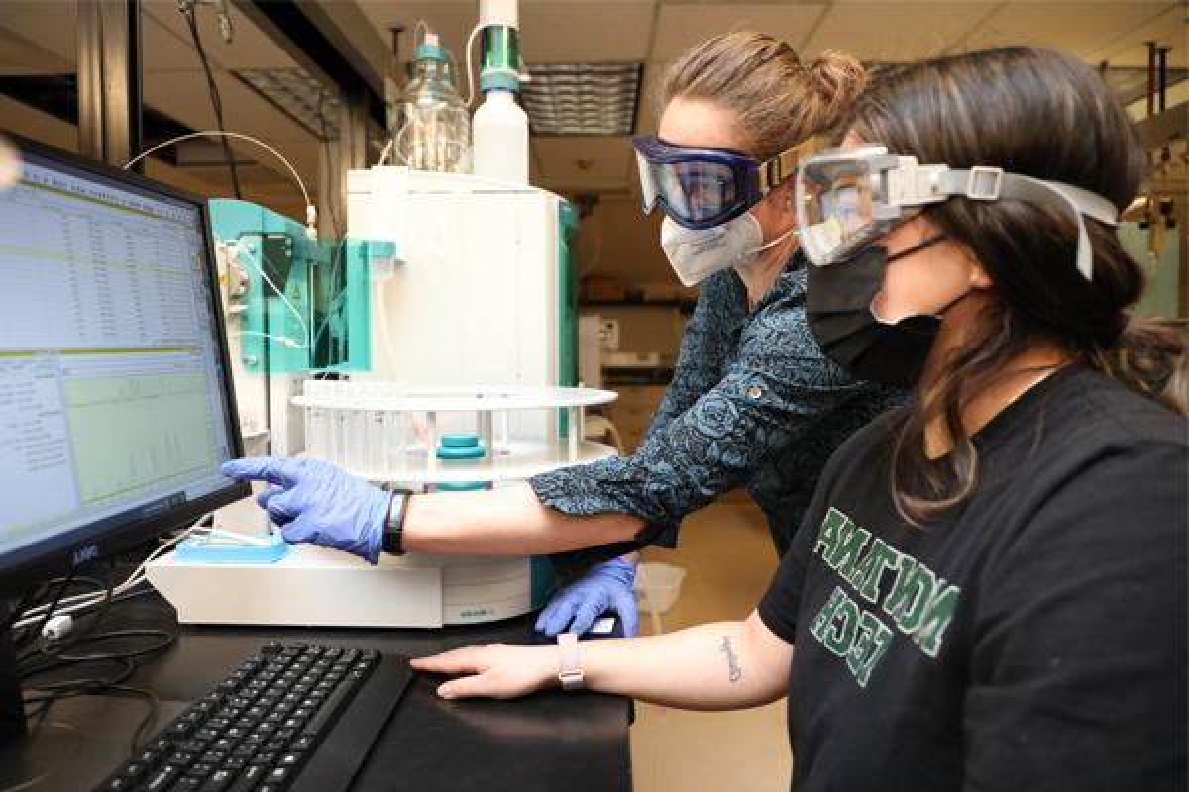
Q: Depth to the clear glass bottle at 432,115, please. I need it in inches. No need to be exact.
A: 61
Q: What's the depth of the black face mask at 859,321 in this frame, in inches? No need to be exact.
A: 33
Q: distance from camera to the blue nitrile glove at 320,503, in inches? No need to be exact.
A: 39
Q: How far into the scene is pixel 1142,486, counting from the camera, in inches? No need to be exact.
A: 25
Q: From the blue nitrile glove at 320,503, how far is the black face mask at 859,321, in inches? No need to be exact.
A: 22
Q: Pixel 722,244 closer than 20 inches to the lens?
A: no
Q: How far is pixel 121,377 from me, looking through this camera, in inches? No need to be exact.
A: 36
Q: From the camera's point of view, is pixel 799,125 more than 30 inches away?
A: yes
